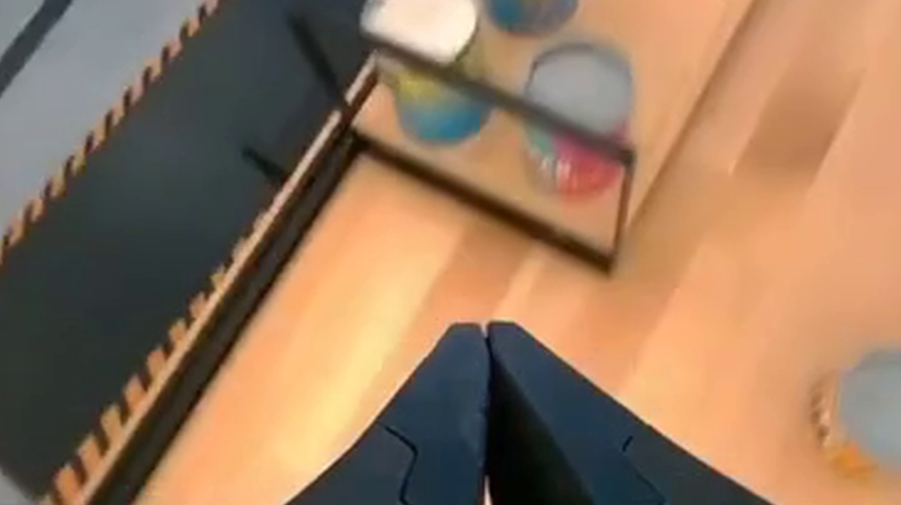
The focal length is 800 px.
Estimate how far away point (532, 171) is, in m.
0.504
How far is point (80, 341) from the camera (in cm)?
151.1
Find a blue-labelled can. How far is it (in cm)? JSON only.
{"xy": [422, 11], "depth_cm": 46.2}
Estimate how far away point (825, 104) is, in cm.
54.3
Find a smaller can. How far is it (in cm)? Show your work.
Position in the image: (884, 405)
Edge pixels: (884, 348), (894, 471)
Size in pixels = √((894 − 884)² + (471 − 348)²) = 123 px
True size ≈ 6.4 cm
Distance = focal length × true size / size in pixels = 800 × 6.4 / 123 = 41.6 cm
